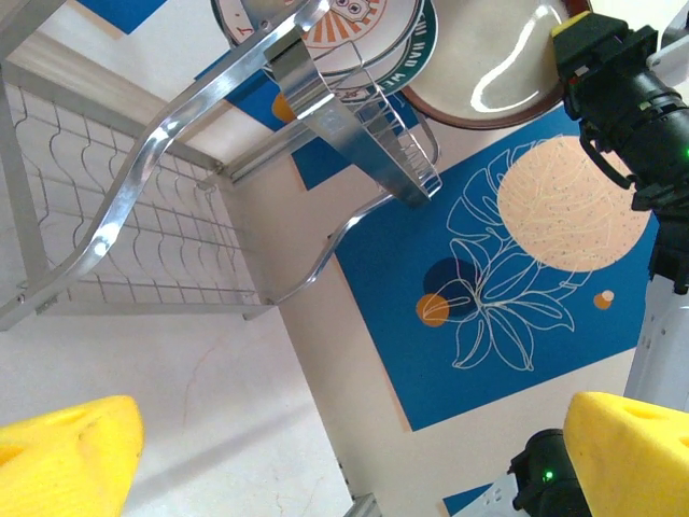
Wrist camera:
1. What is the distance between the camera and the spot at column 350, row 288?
The camera is 85.8 centimeters from the spot at column 350, row 288.
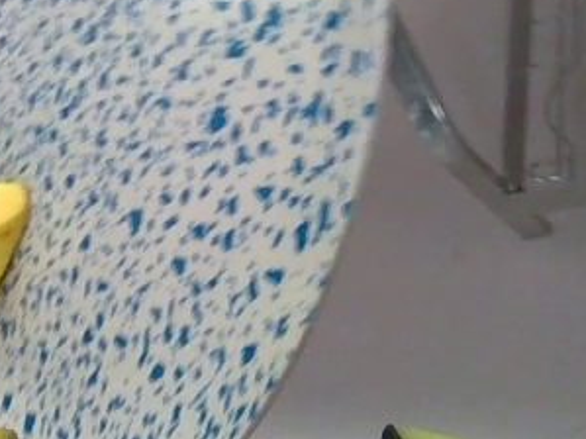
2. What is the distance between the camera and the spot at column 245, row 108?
The camera is 18.7 centimeters from the spot at column 245, row 108.
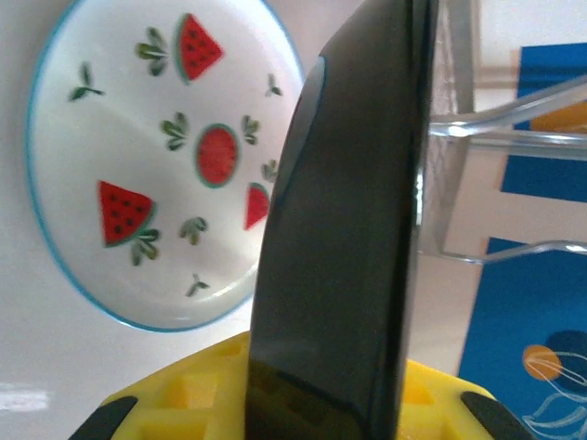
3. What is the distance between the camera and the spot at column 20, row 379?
The camera is 16.3 centimeters from the spot at column 20, row 379.
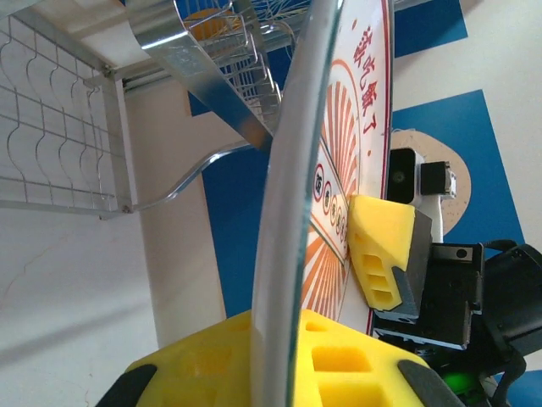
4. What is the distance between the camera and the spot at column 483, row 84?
The camera is 65.5 centimeters from the spot at column 483, row 84.
